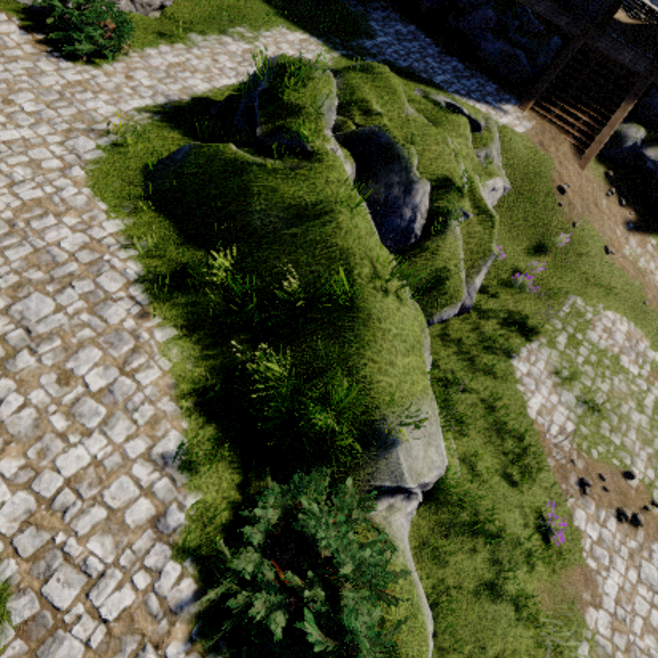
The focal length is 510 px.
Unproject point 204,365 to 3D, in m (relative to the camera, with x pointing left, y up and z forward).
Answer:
(1.84, -0.48, 7.81)

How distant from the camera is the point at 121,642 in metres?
6.04

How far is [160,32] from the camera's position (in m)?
13.0

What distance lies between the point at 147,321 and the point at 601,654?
10.1 m

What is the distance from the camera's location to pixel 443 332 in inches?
525

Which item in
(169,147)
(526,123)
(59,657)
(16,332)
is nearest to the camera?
(59,657)

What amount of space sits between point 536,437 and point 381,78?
414 inches

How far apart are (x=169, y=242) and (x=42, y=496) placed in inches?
165

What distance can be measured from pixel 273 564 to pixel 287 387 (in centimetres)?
220

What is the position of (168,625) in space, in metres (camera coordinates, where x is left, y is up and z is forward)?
(1.77, -3.20, 6.22)

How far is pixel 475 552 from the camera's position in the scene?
9922mm

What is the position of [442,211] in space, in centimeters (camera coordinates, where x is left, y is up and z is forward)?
(-292, 309, 1271)

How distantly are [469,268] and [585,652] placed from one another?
8153 mm

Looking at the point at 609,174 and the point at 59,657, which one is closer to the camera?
the point at 59,657

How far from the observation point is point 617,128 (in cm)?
1824

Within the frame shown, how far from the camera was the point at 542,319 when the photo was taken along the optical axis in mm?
14118

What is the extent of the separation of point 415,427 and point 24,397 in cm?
502

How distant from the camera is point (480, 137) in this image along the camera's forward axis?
15516mm

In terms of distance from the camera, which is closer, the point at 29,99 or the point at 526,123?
the point at 29,99

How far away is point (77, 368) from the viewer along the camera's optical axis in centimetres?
697

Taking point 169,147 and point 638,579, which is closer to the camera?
point 169,147

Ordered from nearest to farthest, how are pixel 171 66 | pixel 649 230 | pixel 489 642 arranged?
pixel 489 642, pixel 171 66, pixel 649 230

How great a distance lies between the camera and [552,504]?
11.4 m
